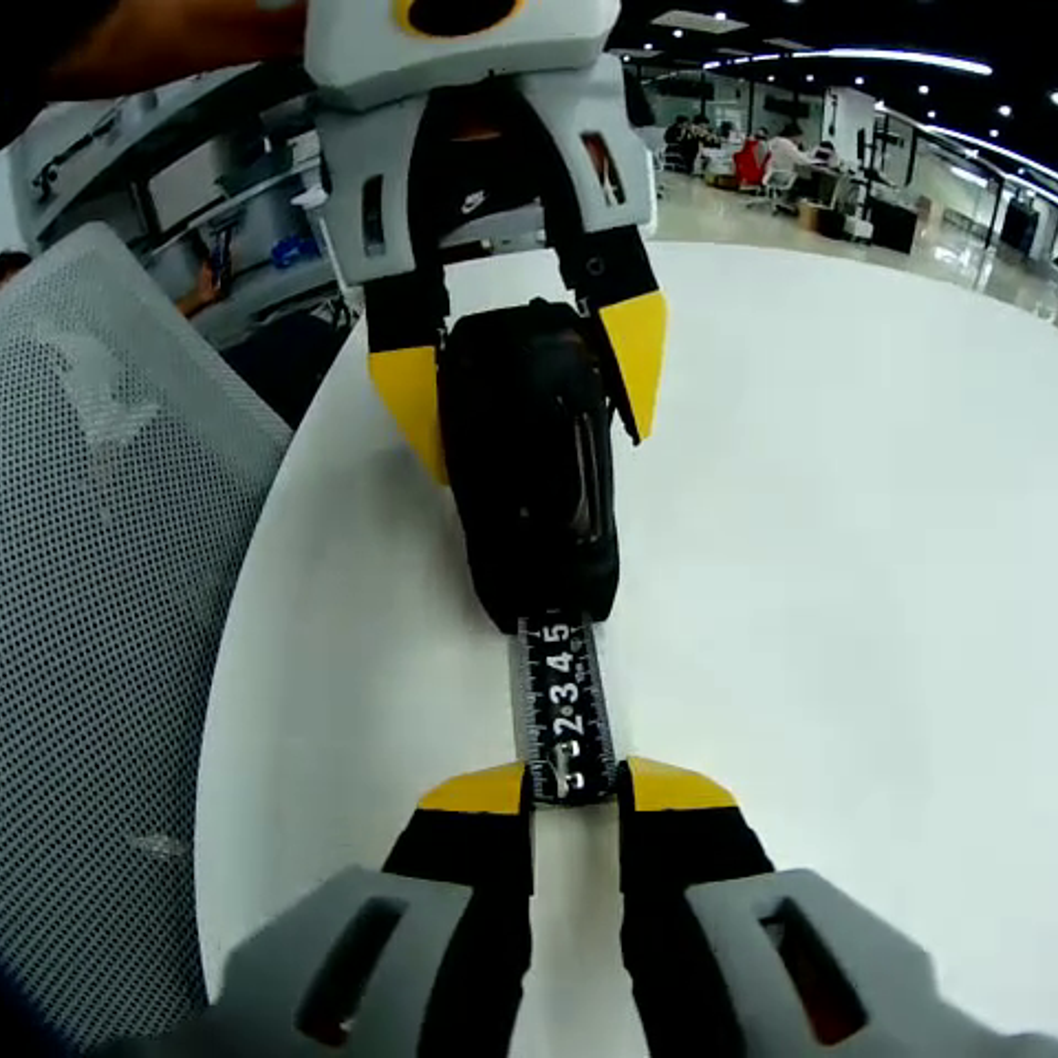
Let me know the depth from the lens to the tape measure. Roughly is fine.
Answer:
About 115mm.
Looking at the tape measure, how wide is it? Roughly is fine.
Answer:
About 23mm.
